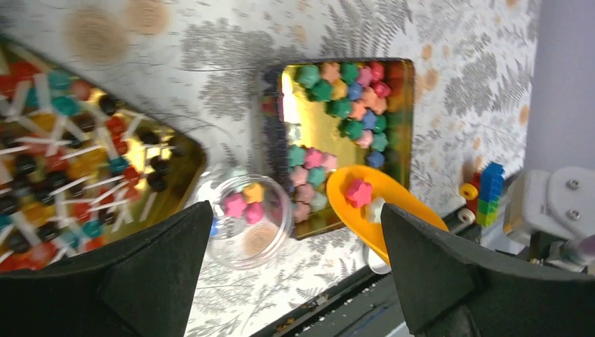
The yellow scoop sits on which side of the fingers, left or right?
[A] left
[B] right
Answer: B
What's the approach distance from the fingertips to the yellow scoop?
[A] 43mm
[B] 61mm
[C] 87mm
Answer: B
